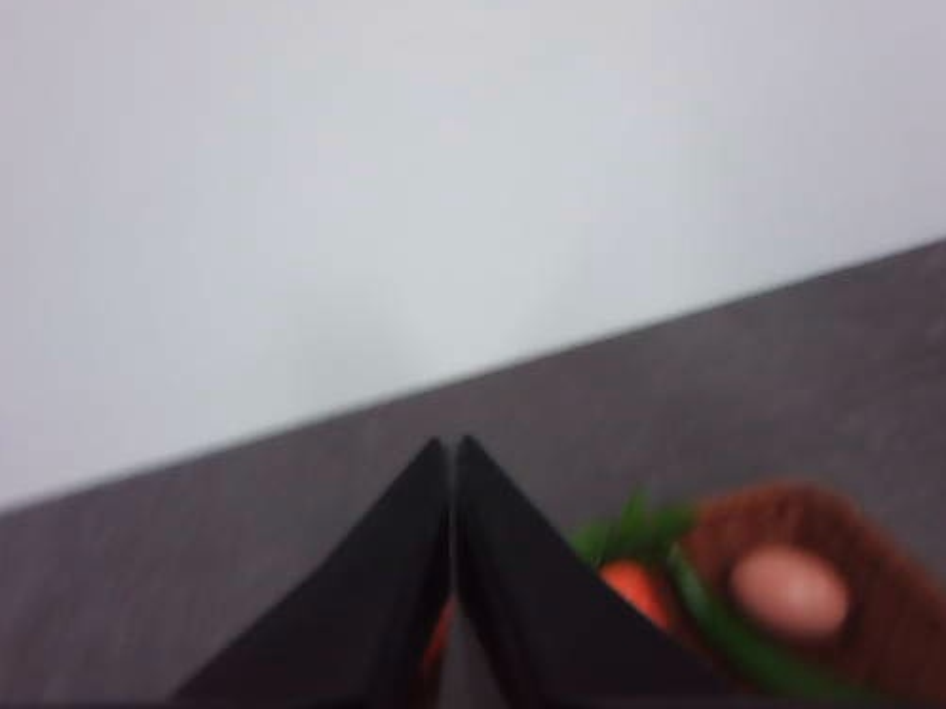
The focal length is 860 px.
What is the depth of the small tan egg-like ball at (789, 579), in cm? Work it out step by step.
Real size ≈ 4.7 cm
Endpoints: (789, 546), (789, 637)
Size in the image = 637 − 546 = 91 px
Distance = focal length × real size / size in the image = 860 × 4.7 / 91 = 44.4 cm
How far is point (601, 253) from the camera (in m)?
0.797
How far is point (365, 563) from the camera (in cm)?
8.7
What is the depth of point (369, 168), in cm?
72.0
